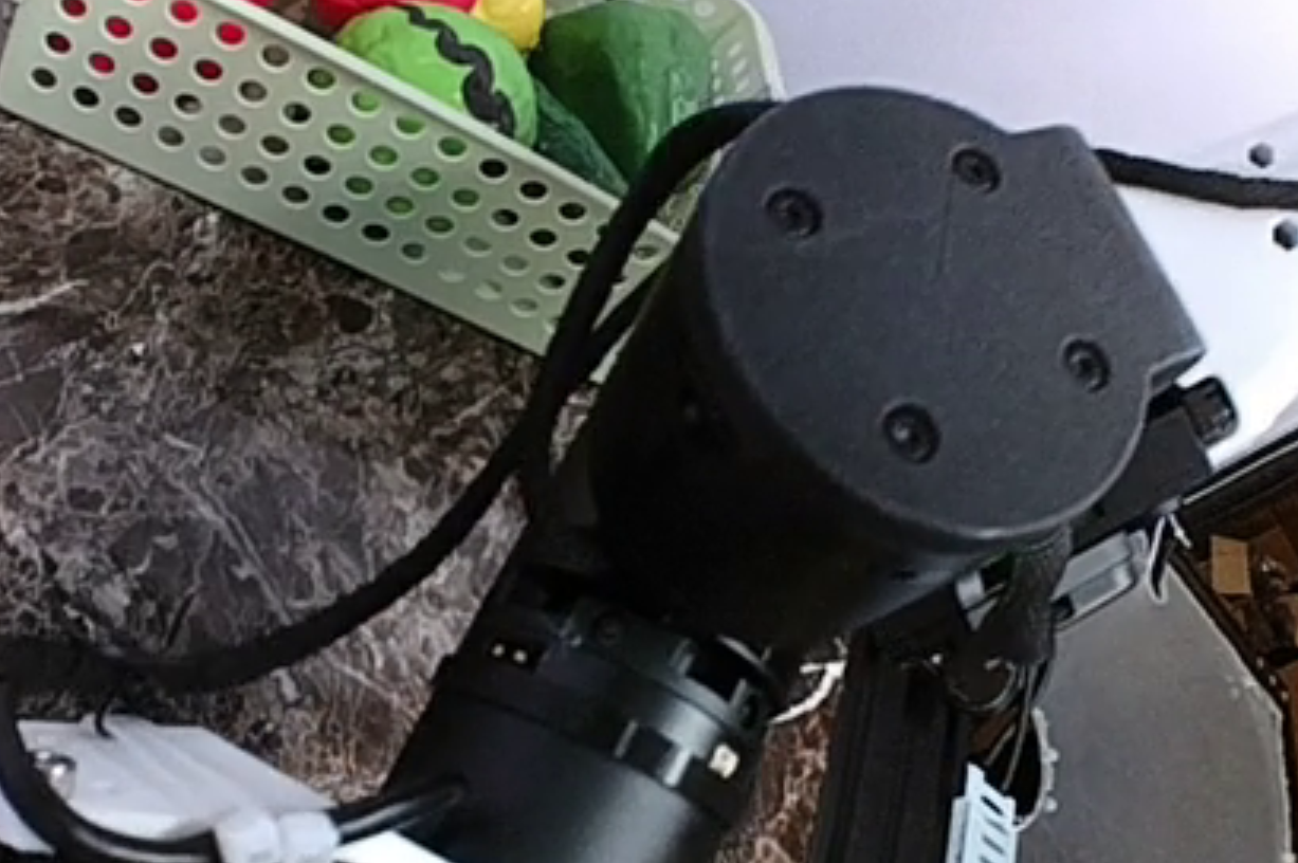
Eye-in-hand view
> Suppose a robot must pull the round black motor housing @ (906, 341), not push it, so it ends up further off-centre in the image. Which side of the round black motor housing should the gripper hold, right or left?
right
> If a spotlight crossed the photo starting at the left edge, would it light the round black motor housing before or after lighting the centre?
after
